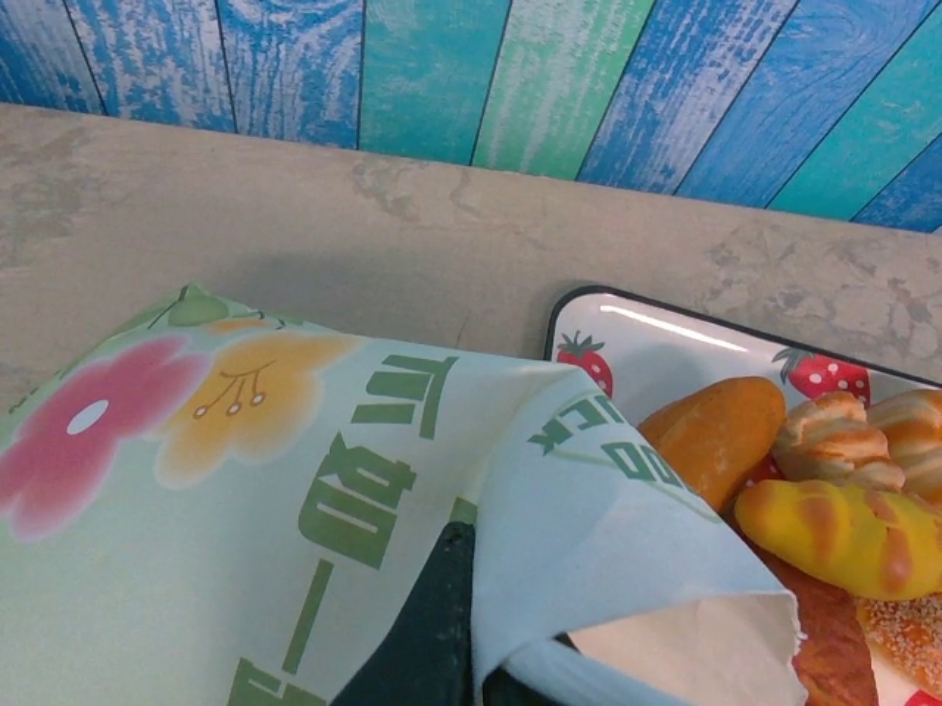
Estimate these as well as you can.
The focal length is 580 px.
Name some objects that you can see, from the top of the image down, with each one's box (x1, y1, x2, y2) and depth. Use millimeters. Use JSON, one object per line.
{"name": "white strawberry tray", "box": [545, 285, 942, 706], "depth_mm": 405}
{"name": "yellow bread roll", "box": [639, 377, 786, 510], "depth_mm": 317}
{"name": "twisted bread", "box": [773, 391, 905, 491], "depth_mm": 352}
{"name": "yellow bread roll", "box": [734, 479, 942, 600], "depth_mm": 280}
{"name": "reddish brown bread", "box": [751, 544, 879, 706], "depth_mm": 276}

